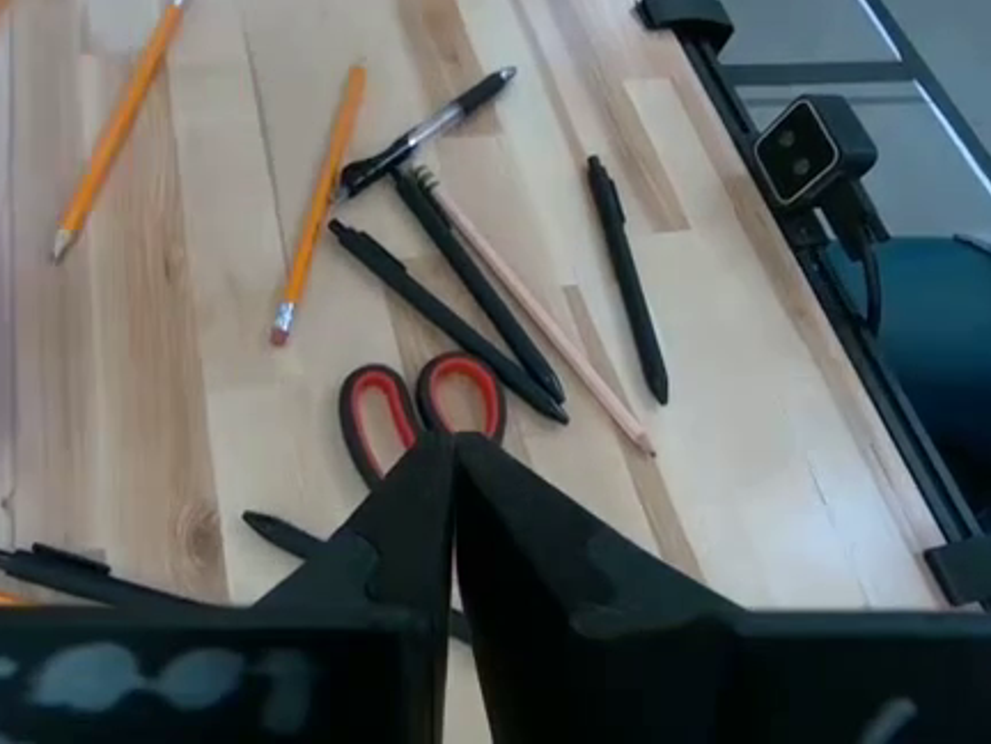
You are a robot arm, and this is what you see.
Prompt: Tell me the end-effector-frame translation to the orange pencil near (352, 99). A rough figure will do.
Response: Left 1 inch, up 2 inches and forward 13 inches.

Prompt: Along the viewing direction, how far away is the black pen near (356, 239)? A rough figure will do.
Response: 14 inches.

Prompt: To get my fingers lined up with the black pen near (356, 239), which way and how far do I move sideways? A rough figure will do.
Response: Left 1 inch.

